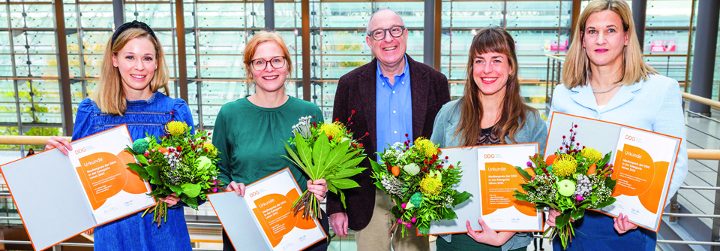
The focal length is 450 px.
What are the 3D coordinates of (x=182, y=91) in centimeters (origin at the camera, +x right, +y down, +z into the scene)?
(-485, -93, 1217)

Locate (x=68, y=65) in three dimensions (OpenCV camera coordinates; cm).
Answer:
(-810, -168, 1238)

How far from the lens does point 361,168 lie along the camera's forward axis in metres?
1.76

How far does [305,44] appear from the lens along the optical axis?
1145 centimetres

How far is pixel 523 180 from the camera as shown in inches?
68.3

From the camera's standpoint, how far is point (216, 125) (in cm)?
209

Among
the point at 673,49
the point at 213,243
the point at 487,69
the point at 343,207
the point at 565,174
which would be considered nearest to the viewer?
the point at 565,174

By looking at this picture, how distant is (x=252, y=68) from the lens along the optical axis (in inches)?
81.9

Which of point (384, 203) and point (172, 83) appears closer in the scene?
point (384, 203)

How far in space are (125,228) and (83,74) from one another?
12.7m

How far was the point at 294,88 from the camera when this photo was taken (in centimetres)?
1202

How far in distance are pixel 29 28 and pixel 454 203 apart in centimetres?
1442

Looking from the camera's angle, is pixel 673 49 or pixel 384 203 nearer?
pixel 384 203

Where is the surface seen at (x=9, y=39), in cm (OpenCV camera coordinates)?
(-970, -238, 1233)

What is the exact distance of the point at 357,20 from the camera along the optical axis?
11516mm

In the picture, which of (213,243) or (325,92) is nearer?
(213,243)

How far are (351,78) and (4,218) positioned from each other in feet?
9.77

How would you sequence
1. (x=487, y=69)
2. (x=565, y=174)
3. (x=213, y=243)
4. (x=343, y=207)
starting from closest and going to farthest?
(x=565, y=174) → (x=487, y=69) → (x=343, y=207) → (x=213, y=243)

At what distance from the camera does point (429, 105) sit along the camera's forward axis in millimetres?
2312

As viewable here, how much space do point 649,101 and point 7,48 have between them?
1538 cm

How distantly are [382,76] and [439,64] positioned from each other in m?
9.24

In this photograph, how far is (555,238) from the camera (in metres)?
1.87

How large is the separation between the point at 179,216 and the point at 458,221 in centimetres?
122
